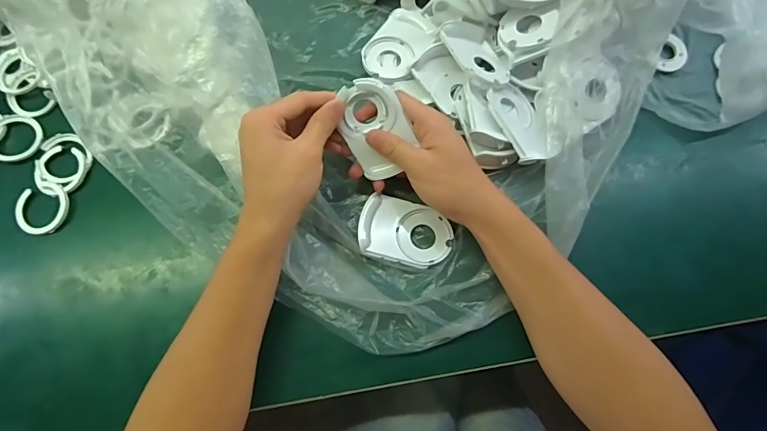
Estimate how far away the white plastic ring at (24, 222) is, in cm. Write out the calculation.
Edges: (14, 209), (68, 209)
Physical size ≈ 5.2 cm
Size in pixels = 68 - 14 = 54 px
Focal length ≈ 430 px
Distance from the camera = focal length × physical size / size in pixels = 430 × 5.2 / 54 = 41.4 cm
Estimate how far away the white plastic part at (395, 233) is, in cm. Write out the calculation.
Edges: (357, 225), (451, 248)
Physical size ≈ 8.7 cm
Size in pixels = √((451 - 357)² + (248 - 225)²) = 97 px
Distance from the camera = focal length × physical size / size in pixels = 430 × 8.7 / 97 = 38.6 cm
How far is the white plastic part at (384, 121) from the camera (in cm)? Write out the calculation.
Edges: (354, 79), (400, 173)
Physical size ≈ 8.9 cm
Size in pixels = √((400 - 354)² + (173 - 79)²) = 105 px
Distance from the camera = focal length × physical size / size in pixels = 430 × 8.9 / 105 = 36.4 cm
